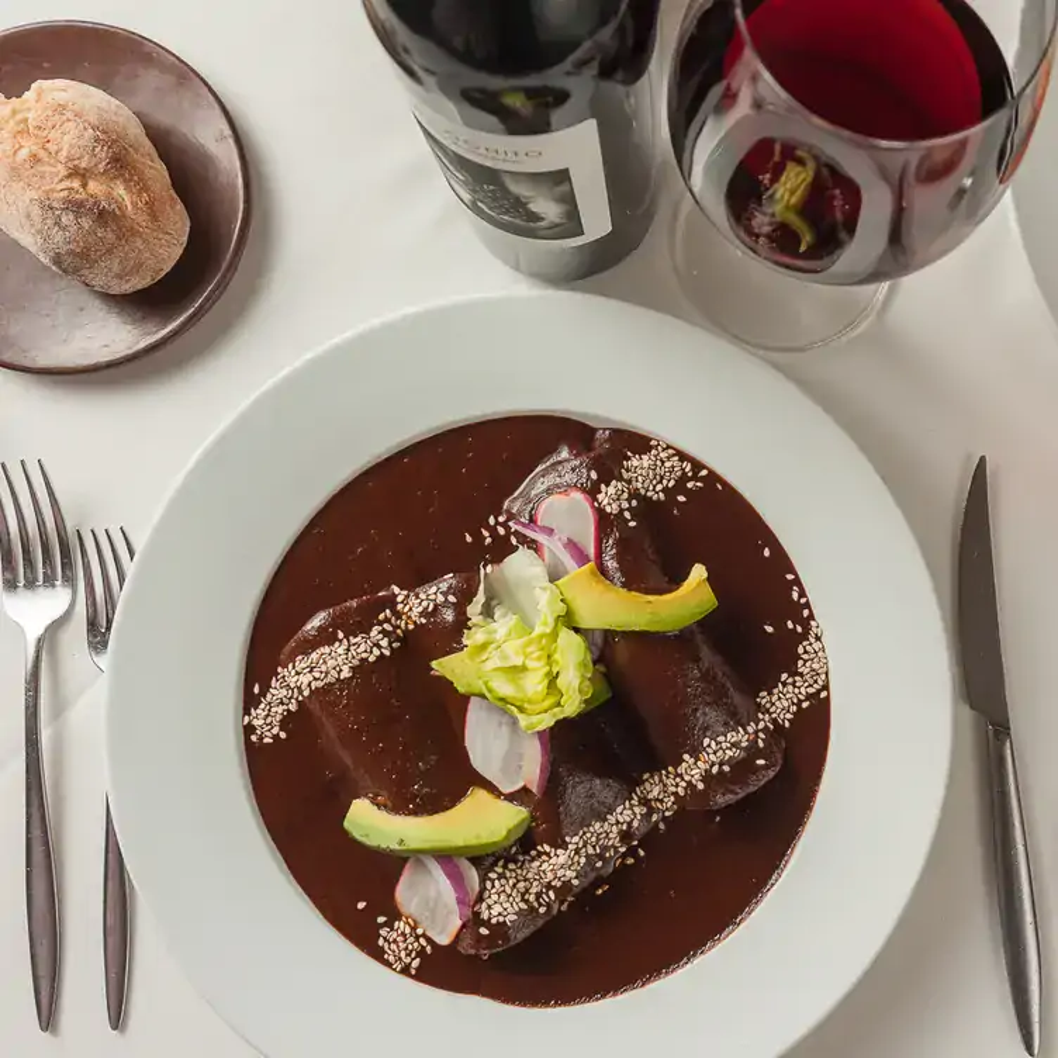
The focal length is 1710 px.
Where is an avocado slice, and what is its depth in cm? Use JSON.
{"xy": [441, 827], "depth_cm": 57.4}
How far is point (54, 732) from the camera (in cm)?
62.4
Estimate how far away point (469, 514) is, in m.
0.593
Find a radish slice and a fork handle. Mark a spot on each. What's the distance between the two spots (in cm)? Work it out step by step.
Radish slice: pixel (505, 749), depth ≈ 57.6 cm
Fork handle: pixel (40, 849), depth ≈ 61.5 cm
Gap across the image ≈ 17.3 cm
Depth gap = 61.5 - 57.6 = 3.9 cm
Total distance = √(gap across the image² + depth gap²) = √(17.3² + 3.9²) = 17.7 cm
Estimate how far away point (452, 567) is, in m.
0.594
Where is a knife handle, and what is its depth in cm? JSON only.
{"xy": [1016, 888], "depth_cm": 58.7}
